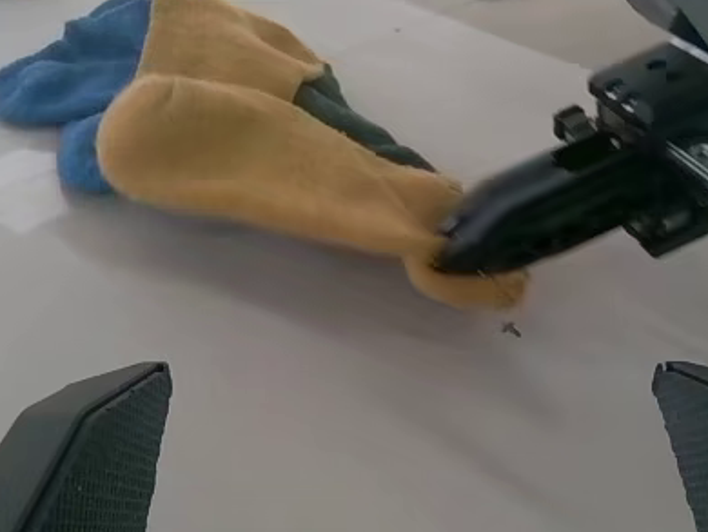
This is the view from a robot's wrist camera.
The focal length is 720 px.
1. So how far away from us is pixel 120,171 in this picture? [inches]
Pixel 120,171 sits about 11.5 inches away.
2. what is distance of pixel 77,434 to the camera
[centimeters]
Close to 7.3 centimeters.
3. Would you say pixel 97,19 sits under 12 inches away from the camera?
No
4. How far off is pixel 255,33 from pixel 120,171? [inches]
4.9 inches
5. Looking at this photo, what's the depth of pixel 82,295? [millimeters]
About 263 millimeters from the camera.
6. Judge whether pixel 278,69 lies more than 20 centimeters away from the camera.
Yes
